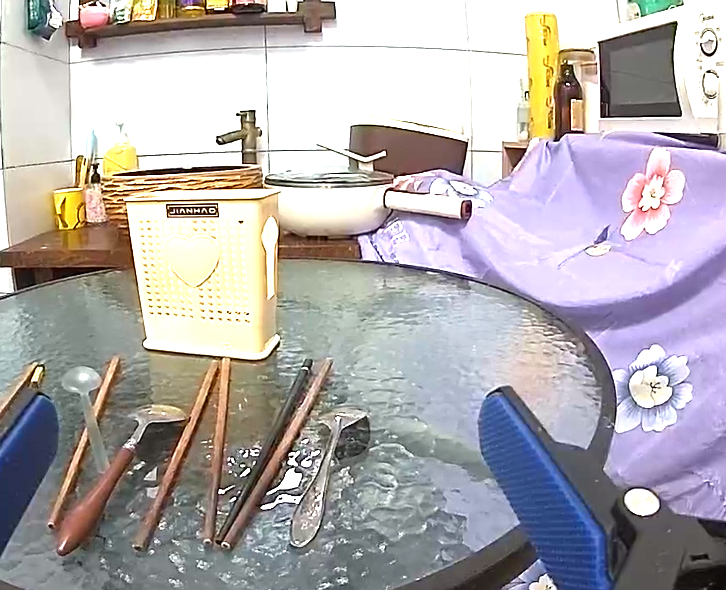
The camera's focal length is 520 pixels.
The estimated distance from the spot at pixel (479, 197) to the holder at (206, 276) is 28 inches.
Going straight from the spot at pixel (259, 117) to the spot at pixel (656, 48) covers 41 inches.
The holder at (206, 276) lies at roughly 18 inches from the camera.
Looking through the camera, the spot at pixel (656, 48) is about 33 inches away.
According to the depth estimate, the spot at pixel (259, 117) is 54 inches from the camera.
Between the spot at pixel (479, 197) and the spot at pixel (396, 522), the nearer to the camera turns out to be the spot at pixel (396, 522).
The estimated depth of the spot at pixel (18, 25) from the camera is 36 inches.
